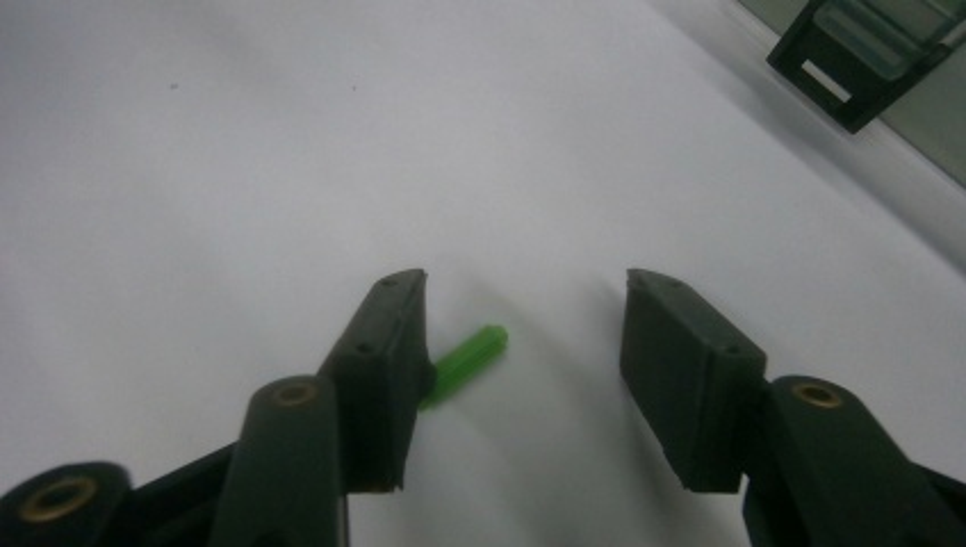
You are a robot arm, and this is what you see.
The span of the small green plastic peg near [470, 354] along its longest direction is 0.9 inches.
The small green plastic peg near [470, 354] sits 4.3 inches from the camera.
